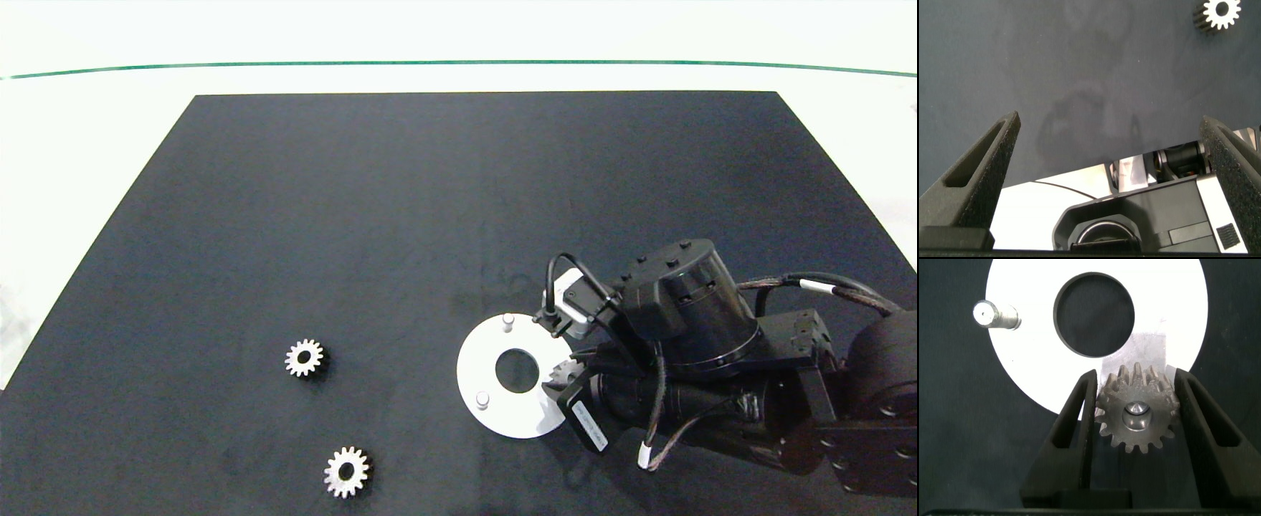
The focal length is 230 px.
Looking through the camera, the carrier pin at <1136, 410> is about 112 mm away.
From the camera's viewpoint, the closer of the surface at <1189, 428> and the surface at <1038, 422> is the surface at <1189, 428>.
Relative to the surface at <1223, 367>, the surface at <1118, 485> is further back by 33 mm.
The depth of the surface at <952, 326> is 166 mm.
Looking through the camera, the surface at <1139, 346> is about 139 mm away.
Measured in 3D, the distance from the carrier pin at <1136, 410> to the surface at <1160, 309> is 64 mm.
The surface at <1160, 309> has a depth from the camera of 133 mm.
